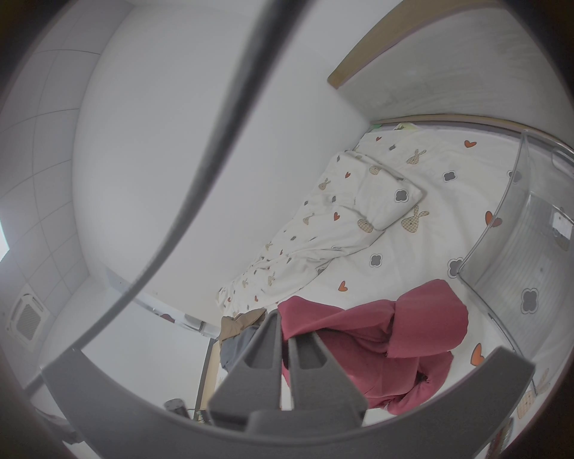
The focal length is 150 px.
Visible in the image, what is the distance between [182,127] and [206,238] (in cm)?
87.1

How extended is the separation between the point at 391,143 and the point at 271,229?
37.67 inches

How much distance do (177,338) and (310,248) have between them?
3.437 m

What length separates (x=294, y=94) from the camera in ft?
2.484

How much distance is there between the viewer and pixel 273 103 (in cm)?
78.2

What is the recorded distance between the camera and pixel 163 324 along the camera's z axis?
2.277 metres

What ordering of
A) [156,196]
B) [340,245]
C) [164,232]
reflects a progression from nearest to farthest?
[340,245], [156,196], [164,232]

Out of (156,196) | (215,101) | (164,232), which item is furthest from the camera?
(164,232)

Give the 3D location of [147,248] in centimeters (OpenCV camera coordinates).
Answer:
(-144.9, 18.6, 127.1)

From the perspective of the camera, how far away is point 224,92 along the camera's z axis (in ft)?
2.378

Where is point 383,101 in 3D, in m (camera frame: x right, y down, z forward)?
(0.468, -0.620, 0.531)

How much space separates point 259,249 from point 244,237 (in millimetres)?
157

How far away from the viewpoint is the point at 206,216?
1133 mm

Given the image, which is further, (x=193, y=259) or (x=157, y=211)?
(x=193, y=259)

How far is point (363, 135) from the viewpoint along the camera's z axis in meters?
0.873

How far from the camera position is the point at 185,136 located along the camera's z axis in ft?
2.738

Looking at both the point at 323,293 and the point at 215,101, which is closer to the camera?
the point at 323,293

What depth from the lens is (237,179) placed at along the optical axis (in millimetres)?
1006

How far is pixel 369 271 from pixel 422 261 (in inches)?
6.27

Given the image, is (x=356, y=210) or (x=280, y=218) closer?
(x=356, y=210)

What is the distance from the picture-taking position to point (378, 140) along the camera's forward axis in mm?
705

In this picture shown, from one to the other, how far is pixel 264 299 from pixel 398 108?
4.093 feet

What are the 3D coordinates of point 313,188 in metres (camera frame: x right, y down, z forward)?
(0.187, -0.291, 1.043)
